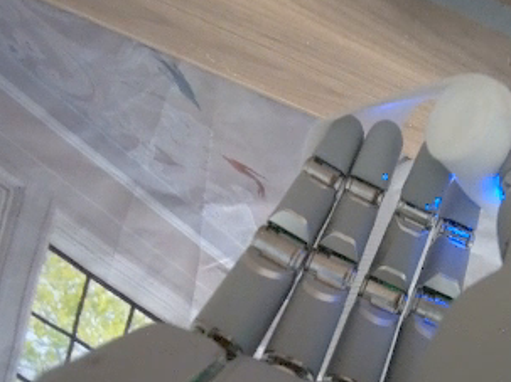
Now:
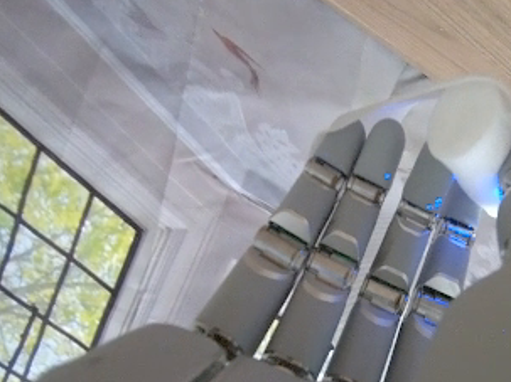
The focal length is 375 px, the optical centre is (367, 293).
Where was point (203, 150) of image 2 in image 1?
[222, 255]
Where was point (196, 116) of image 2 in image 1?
[215, 228]
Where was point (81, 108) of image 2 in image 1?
[121, 238]
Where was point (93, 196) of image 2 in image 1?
[134, 308]
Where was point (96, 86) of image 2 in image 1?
[132, 218]
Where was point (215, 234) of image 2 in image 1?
hidden
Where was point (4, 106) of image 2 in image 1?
[60, 247]
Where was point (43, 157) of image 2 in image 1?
[91, 283]
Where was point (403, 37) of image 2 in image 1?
hidden
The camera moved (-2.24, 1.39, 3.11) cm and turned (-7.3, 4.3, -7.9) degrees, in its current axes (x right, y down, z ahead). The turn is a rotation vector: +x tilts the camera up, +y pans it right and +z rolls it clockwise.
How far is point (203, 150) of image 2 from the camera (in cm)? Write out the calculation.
In image 1: (222, 255)
Lens distortion: small, but non-square pixels can throw off triangulation
Depth by eye ≈ 37.8 cm
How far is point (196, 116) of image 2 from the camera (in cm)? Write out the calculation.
In image 1: (215, 228)
Lens distortion: small, but non-square pixels can throw off triangulation
Depth by eye ≈ 37.1 cm
